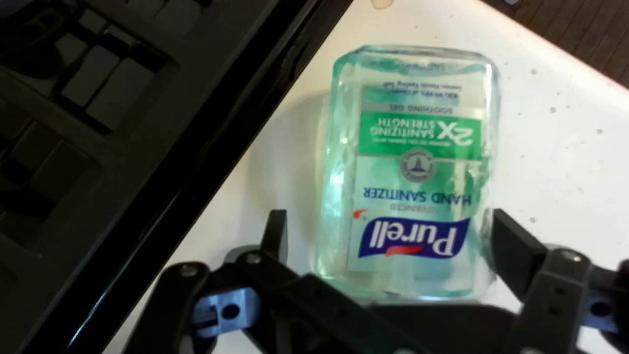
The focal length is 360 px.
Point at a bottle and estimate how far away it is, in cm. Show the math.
Position in the image: (405, 218)
Endpoints: (325, 170), (492, 176)
Size in pixels = sqrt((492 - 325)^2 + (176 - 170)^2) = 167 px
Actual size ≈ 6.6 cm
Distance = focal length * actual size / size in pixels = 360 * 6.6 / 167 = 14.2 cm
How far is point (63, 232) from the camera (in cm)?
13.7
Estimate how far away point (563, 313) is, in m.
0.08
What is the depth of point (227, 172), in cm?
17.9
